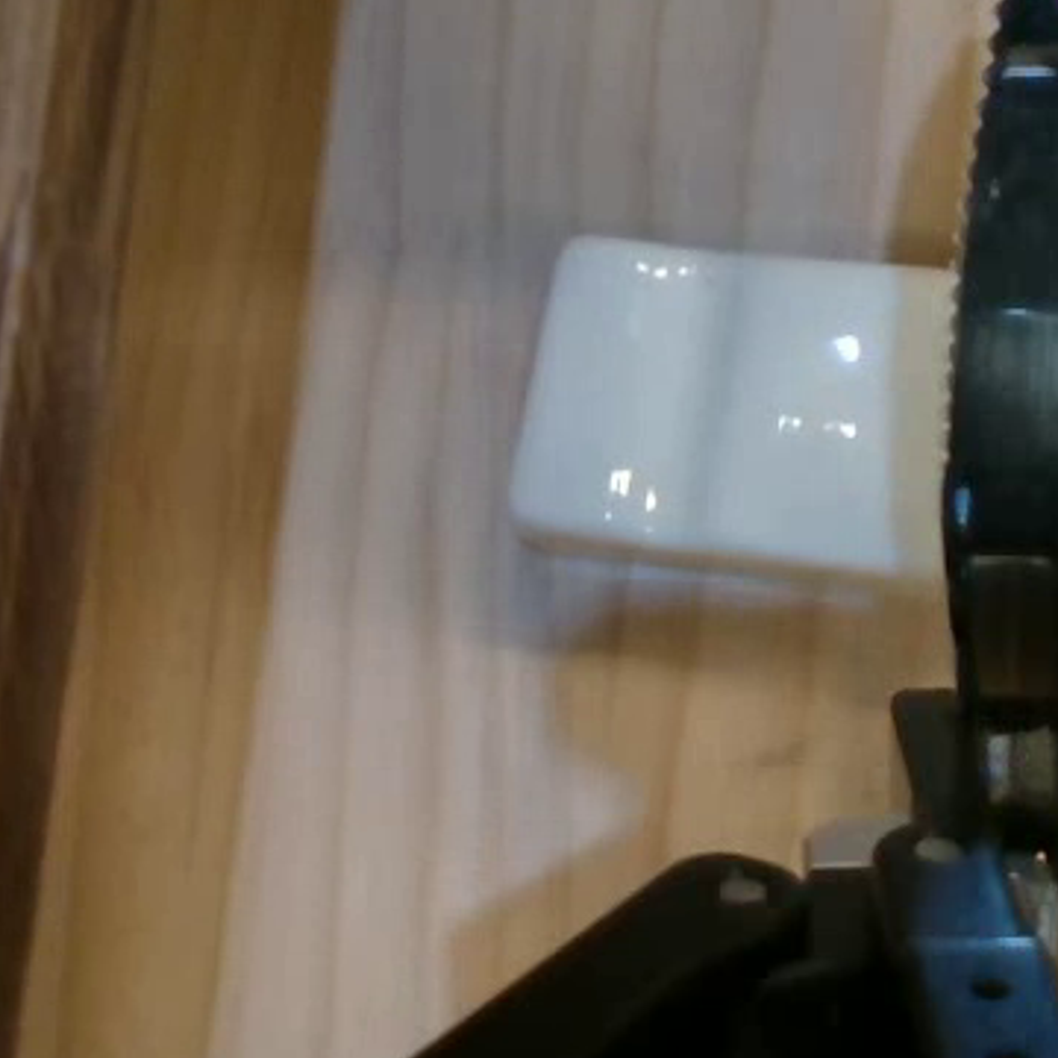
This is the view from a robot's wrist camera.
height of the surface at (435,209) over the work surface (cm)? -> 0.0 cm
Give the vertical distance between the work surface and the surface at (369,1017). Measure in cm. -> 0.0 cm
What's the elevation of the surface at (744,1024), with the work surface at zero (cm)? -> 12.4 cm
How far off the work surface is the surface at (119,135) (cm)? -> 10.0 cm
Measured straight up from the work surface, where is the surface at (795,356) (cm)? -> 1.8 cm
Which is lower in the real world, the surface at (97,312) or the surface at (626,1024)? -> the surface at (97,312)
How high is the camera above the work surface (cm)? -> 25.3 cm
